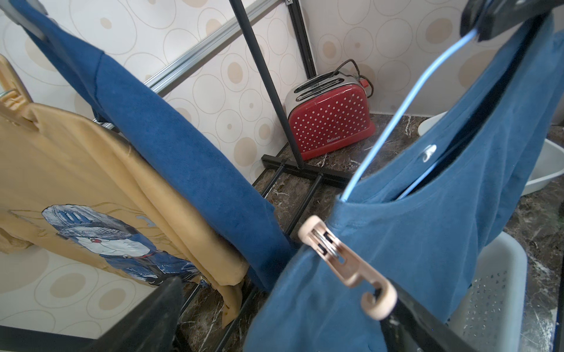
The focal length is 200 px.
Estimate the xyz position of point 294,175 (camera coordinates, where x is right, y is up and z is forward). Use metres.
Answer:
(0.052, 0.000, 0.698)

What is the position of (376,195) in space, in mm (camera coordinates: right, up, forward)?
(64, -12, 130)

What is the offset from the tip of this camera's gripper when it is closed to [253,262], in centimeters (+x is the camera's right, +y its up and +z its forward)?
(-2.6, -3.2, 10.4)

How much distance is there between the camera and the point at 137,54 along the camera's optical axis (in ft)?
1.481

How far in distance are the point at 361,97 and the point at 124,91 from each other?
23.16 inches

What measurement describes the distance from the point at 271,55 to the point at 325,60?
23.3 centimetres

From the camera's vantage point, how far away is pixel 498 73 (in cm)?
13.0

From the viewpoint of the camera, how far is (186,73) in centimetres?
53.9

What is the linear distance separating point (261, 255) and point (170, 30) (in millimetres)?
558

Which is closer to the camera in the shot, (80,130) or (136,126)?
(136,126)

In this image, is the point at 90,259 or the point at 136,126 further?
the point at 90,259

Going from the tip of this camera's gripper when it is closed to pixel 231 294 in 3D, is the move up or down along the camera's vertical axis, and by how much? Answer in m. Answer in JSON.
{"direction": "down", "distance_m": 0.148}

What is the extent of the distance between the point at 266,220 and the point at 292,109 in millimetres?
453

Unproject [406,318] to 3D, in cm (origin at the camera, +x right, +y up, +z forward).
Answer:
(4.7, -5.0, 7.4)

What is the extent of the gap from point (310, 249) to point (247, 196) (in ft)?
0.345

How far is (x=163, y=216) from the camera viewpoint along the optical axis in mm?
201

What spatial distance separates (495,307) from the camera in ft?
0.868

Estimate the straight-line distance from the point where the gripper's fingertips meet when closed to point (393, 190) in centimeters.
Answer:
10.0

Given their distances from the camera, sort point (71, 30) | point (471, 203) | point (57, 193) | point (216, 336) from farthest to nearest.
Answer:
point (216, 336) → point (71, 30) → point (57, 193) → point (471, 203)

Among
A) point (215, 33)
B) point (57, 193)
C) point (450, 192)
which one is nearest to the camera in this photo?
point (450, 192)

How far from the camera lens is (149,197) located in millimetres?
186

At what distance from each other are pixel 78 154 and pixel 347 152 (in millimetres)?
640

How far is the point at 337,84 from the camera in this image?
0.582 m

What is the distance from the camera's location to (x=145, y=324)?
68mm

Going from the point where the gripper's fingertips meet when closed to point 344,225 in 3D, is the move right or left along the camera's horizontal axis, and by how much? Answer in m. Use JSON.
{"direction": "right", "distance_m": 0.039}

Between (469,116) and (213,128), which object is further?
(213,128)

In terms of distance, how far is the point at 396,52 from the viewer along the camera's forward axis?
623 mm
